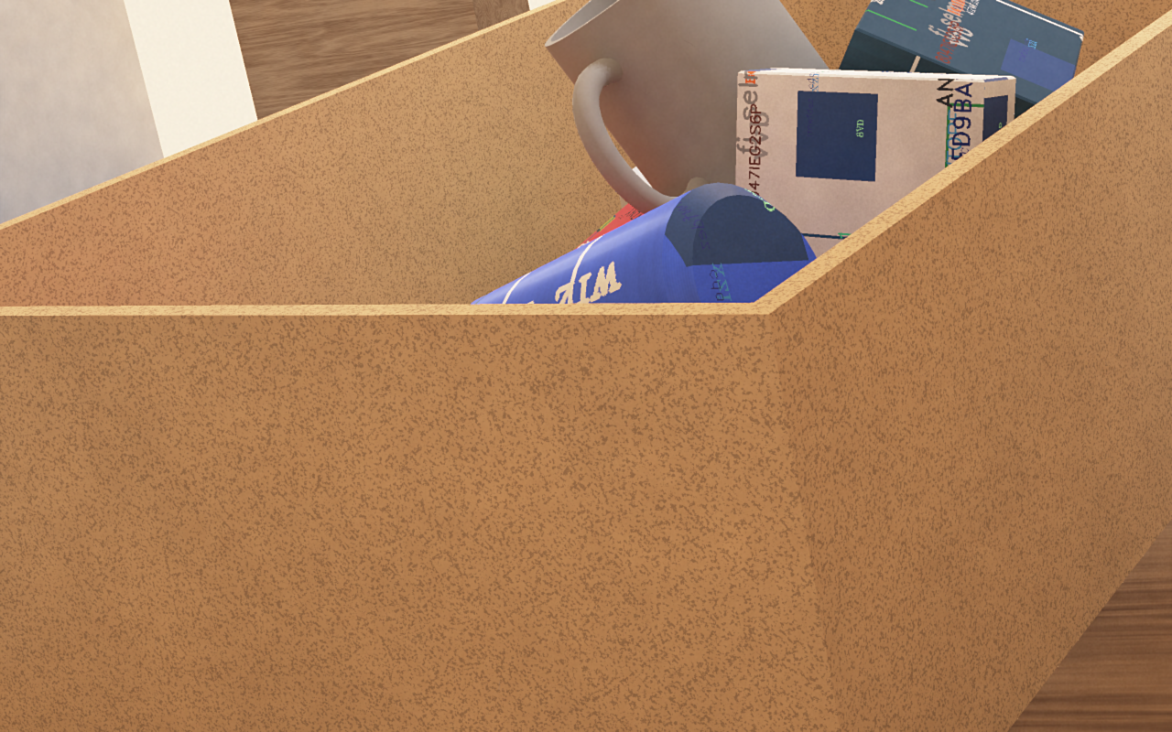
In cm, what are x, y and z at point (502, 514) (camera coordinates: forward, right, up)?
(59.1, -2.3, -4.2)

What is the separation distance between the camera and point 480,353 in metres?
0.57

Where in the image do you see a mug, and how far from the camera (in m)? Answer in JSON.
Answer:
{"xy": [669, 85], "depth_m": 0.782}

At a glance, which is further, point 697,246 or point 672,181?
point 672,181

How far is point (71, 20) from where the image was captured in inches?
230.39

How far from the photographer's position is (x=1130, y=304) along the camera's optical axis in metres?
0.73

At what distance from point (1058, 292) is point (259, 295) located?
394 mm

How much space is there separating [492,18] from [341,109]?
258.0cm

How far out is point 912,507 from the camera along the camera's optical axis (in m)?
0.59

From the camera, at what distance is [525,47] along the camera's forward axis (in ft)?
3.61

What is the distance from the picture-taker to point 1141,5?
105.1 cm

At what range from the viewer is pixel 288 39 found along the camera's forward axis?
3.58 meters

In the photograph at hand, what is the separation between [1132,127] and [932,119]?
8.3 centimetres

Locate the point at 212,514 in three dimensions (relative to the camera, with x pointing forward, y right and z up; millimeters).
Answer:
(656, -116, -46)

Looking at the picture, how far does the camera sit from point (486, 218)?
42.32 inches

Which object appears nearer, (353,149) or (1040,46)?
(1040,46)

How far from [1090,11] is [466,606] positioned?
1.945 ft

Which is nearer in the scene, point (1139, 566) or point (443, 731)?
point (443, 731)
